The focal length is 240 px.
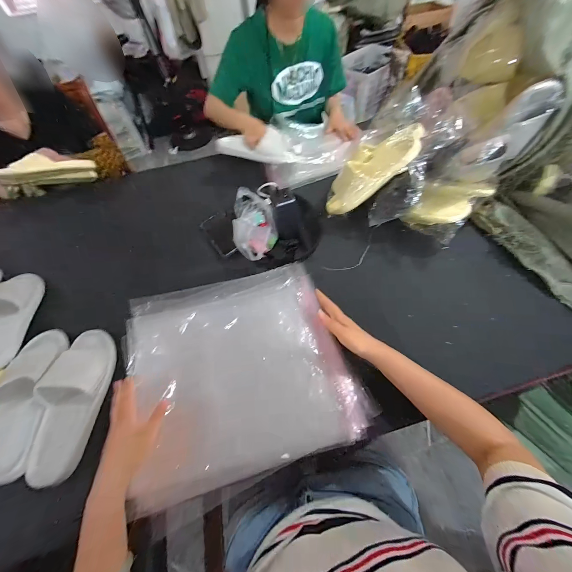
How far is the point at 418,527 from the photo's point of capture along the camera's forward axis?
47.9 centimetres

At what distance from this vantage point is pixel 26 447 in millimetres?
423

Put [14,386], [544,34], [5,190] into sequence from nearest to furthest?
[14,386], [544,34], [5,190]

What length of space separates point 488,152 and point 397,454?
115.3cm

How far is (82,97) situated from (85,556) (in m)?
1.66

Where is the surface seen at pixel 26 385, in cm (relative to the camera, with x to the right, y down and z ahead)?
(-48.0, 18.5, 44.5)

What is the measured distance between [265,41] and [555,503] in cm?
129.9

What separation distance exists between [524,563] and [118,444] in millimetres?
479

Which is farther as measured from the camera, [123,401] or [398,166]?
[398,166]

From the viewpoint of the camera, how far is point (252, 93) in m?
0.98

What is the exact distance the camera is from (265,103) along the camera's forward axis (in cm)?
97.6

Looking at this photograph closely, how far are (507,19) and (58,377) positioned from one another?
4.342ft

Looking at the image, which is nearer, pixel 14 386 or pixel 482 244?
pixel 14 386

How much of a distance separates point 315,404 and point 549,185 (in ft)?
2.35

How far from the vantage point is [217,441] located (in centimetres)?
39.1

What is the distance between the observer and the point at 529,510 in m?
0.26

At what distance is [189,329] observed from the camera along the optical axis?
49.9cm

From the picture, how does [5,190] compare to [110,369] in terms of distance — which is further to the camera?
[5,190]

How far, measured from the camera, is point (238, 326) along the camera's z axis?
19.88 inches

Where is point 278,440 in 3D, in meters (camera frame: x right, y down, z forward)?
(-0.012, 0.250, 0.389)

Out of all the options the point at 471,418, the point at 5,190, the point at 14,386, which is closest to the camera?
the point at 471,418

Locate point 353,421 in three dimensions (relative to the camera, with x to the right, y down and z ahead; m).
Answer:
(0.110, 0.222, 0.393)

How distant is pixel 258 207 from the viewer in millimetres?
674
